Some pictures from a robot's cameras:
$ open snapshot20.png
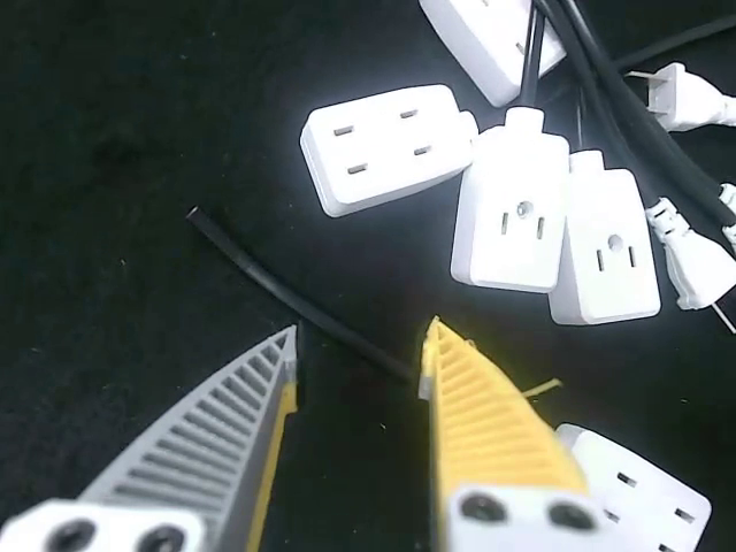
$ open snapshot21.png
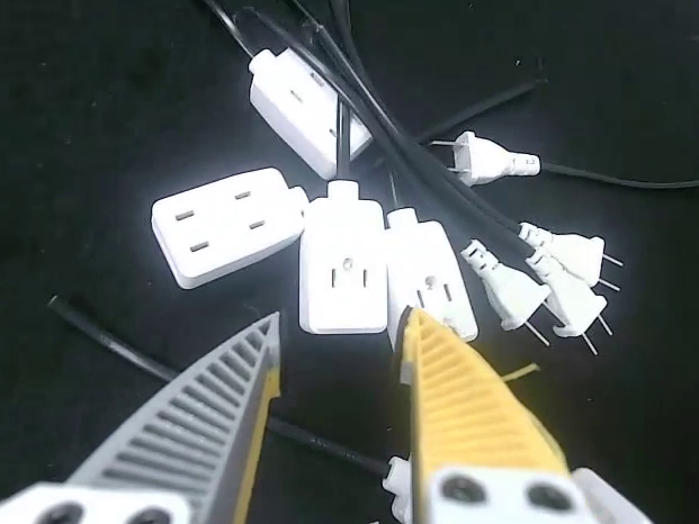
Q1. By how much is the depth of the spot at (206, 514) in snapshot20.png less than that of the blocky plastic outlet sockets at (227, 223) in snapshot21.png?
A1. 10.0 cm

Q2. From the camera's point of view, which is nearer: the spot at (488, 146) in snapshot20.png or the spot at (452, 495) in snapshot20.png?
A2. the spot at (452, 495) in snapshot20.png

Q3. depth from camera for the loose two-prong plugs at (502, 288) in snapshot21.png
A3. 21.1 cm

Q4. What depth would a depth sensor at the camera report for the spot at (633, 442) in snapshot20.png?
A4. 18.0 cm

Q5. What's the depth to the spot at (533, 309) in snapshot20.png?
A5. 17.9 cm

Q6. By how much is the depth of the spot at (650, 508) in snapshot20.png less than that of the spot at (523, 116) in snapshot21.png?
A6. 9.3 cm

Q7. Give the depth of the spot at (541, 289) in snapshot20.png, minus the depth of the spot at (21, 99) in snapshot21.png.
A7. -2.5 cm

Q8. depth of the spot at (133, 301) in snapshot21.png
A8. 18.1 cm

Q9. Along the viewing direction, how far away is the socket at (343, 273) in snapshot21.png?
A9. 18.2 cm

